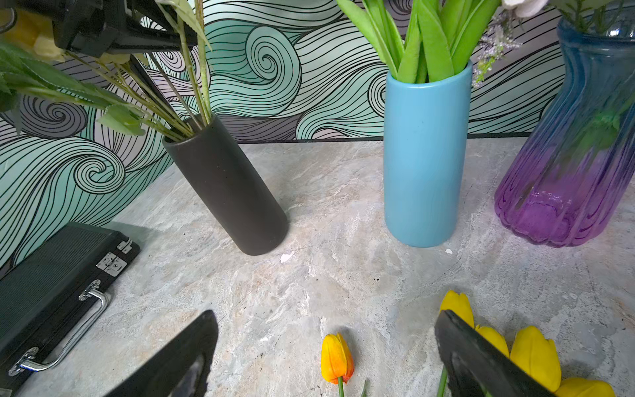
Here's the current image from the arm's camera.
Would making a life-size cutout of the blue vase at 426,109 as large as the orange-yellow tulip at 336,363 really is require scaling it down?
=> yes
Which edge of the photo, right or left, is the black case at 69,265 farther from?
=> right
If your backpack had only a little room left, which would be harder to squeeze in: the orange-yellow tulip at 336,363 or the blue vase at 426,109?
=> the blue vase
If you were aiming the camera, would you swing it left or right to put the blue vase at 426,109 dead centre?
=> right
